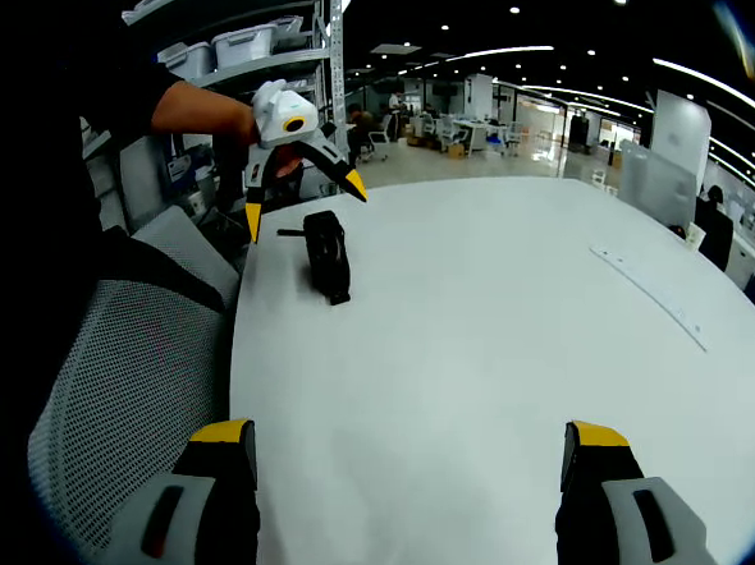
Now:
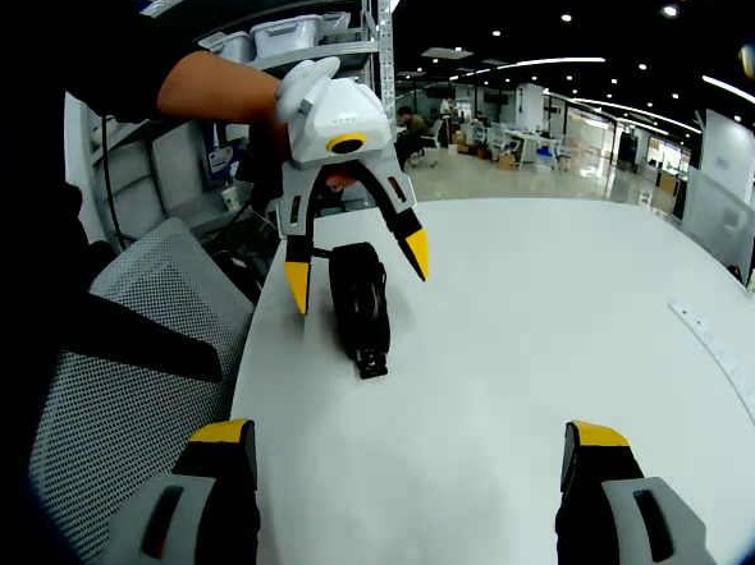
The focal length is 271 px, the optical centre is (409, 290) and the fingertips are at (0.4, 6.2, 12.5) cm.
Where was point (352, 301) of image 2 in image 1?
[322, 246]
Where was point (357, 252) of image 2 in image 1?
[322, 216]
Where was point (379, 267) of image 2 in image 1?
[339, 227]
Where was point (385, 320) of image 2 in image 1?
[346, 263]
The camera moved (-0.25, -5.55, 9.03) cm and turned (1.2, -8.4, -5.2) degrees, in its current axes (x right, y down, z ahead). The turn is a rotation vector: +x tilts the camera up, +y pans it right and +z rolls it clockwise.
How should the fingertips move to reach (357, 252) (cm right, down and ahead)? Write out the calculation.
Match in image 1: (322, 216)
Lens distortion: too large to triangulate
Estimated depth ≈ 24.4 cm
Right of the camera = (x − centre x) × depth ÷ focal length = (357 − 409) × 24.4 ÷ 271 = -4.7 cm
Down from the camera = (y − centre y) × depth ÷ focal length = (252 − 290) × 24.4 ÷ 271 = -3.4 cm
Offset = (right, down, depth) − fingertips = (-4.7, -3.4, 24.4) − (0.4, 6.2, 12.5) = (-5.1, -9.6, 11.9) cm
Is that point where the fingertips would close? no
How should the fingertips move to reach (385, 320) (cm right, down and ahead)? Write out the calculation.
Match in image 1: (346, 263)
Lens distortion: small
Without the rotation = (346, 263) rotated by (-1.2, 8.4, 5.2) degrees = (389, 266)
Parallax in y = 266 − 320 = -54 px
Pixels from centre = 266 − 290 = -24 px
Depth = (focal length × move down − pixels from centre × move ahead) ÷ parallax = (271 × (-5.55) − (-24) × 9.03) ÷ (-54) = (-1504.05 − (-216.72)) ÷ (-54) = -1287.33 ÷ (-54) = 23.8 cm
Right of the camera = (x − centre x) × depth ÷ focal length = (385 − 409) × 23.8 ÷ 271 = -2.1 cm
Down from the camera = (y − centre y) × depth ÷ focal length = (320 − 290) × 23.8 ÷ 271 = 2.6 cm
Offset = (right, down, depth) − fingertips = (-2.1, 2.6, 23.8) − (0.4, 6.2, 12.5) = (-2.5, -3.6, 11.3) cm
Is that point where the fingertips would close? no
